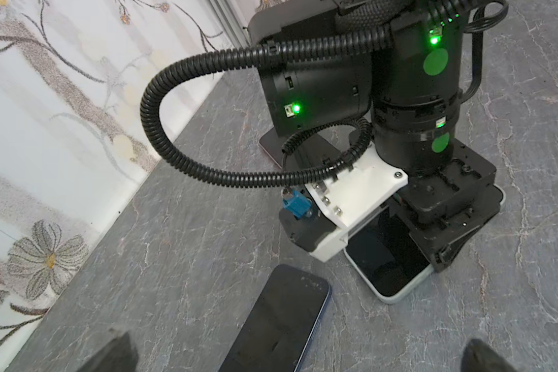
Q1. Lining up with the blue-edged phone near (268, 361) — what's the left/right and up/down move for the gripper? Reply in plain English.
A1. Move 23 millimeters left and 200 millimeters down.

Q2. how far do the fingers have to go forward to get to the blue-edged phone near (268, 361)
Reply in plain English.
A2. Around 132 millimeters forward.

